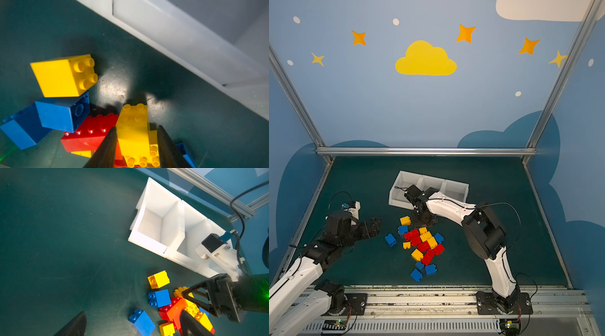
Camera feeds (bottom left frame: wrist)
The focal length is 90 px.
Query: I'm teleoperating. How do I nudge the gripper in its own frame to get to the white container at <146, 243> in millimetres?
Result: 36 millimetres right, 0 millimetres up and 173 millimetres forward
